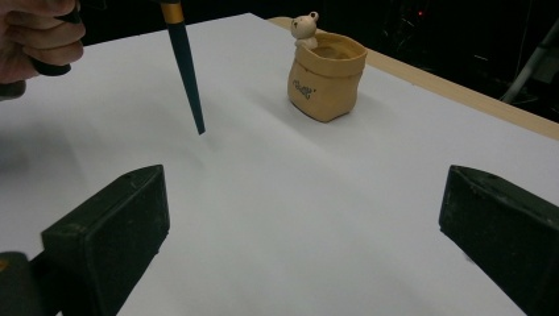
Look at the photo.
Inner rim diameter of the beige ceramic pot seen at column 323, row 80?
roughly 7cm
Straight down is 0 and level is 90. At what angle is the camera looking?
roughly 47°
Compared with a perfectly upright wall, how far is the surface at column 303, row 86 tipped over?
roughly 3°
